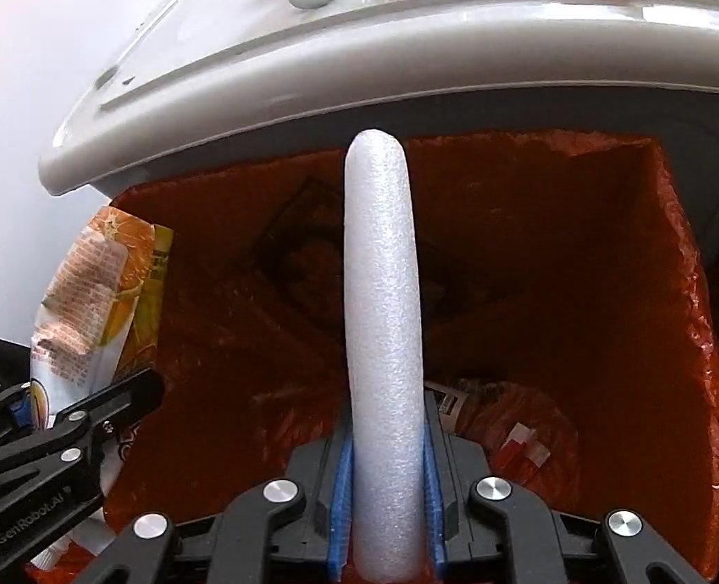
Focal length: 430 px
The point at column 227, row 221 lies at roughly 0.285 metres from the camera.
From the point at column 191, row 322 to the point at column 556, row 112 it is 0.299 metres.
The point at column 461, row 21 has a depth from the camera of 0.160 metres.
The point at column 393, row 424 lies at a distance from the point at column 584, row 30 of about 0.170 metres.
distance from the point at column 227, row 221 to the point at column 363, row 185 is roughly 0.192 metres
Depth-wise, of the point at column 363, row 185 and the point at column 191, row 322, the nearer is the point at column 363, row 185.
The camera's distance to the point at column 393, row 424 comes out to 0.096 metres.
